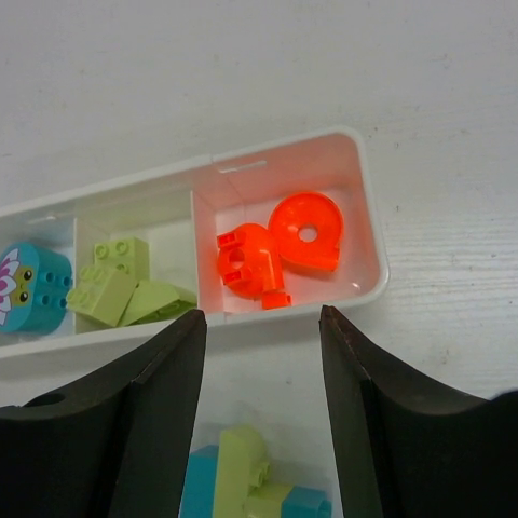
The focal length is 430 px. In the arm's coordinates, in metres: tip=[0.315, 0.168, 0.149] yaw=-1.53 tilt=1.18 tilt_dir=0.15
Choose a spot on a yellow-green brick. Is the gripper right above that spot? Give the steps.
Yellow-green brick: pixel (243, 458)
Spot straight below the gripper: (323, 349)
Error right in the picture ~ -0.041 m
Error up in the picture ~ -0.060 m
Picture right, in the arm's axes = (cos(yaw), sin(yaw)) = (cos(-1.53), sin(-1.53)) = (0.041, -0.999)
Picture up, in the arm's axes = (-sin(yaw), cos(yaw)) = (0.999, 0.041)
Move = error right * picture right + error up * picture up = -0.041 * (0.041, -0.999) + (-0.060) * (0.999, 0.041) = (-0.062, 0.038) m
New position = tip + move = (0.315, 0.168) + (-0.062, 0.038) = (0.253, 0.206) m
Length of the move = sqrt((-0.062)**2 + 0.038**2) = 0.073 m
Lined up (within 0.02 m)? 0.073 >= 0.02, so no
